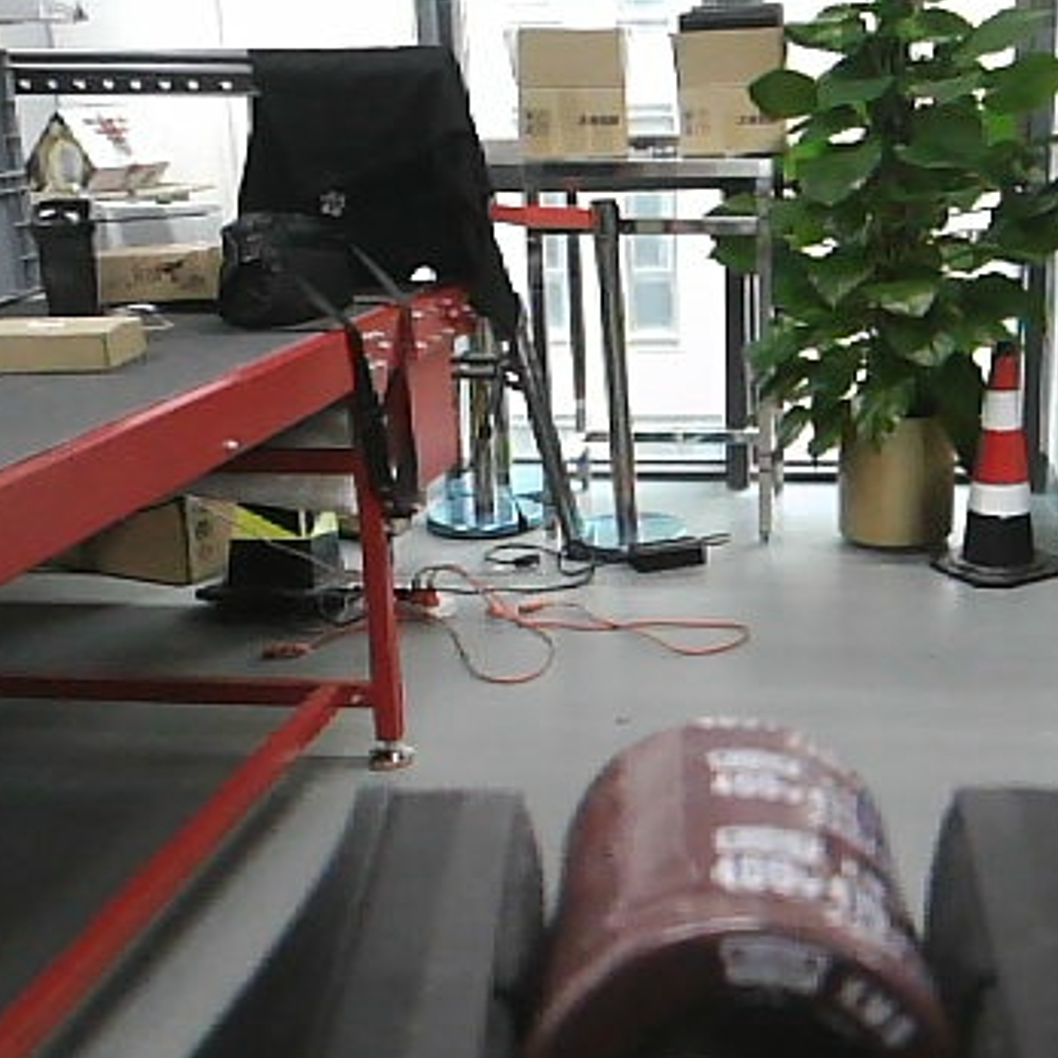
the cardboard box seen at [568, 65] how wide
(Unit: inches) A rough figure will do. 9 inches or so.
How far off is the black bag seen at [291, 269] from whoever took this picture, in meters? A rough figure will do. I'd say 2.28 meters.
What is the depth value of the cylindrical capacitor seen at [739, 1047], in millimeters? It's roughly 94 millimeters from the lens.
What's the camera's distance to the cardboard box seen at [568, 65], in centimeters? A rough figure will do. It's 324 centimeters away.
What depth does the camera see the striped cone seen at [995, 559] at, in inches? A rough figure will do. The camera is 125 inches from the striped cone seen at [995, 559].
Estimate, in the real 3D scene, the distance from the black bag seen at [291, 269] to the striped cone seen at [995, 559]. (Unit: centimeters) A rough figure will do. My estimate is 158 centimeters.
